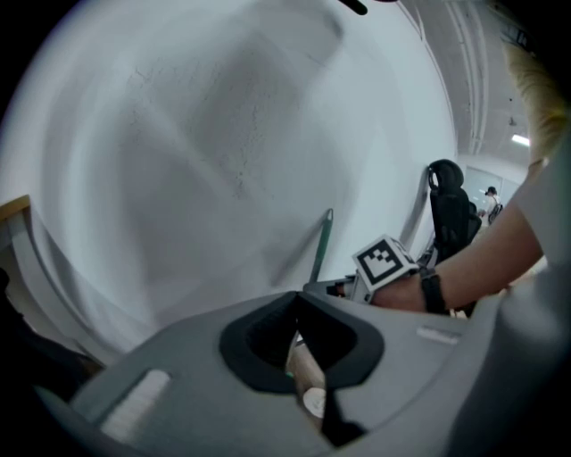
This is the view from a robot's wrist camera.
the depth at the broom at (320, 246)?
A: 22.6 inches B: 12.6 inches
B
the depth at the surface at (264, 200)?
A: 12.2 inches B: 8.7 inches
B
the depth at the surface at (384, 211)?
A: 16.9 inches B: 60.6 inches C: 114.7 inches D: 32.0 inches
A
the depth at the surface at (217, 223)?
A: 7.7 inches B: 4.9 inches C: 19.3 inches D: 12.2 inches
A
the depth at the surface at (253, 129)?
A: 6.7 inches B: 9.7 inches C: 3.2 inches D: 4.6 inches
A
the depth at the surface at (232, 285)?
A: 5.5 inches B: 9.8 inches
B
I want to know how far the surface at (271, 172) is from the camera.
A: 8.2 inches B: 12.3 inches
A
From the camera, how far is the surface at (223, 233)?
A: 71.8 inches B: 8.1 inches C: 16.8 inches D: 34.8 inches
B
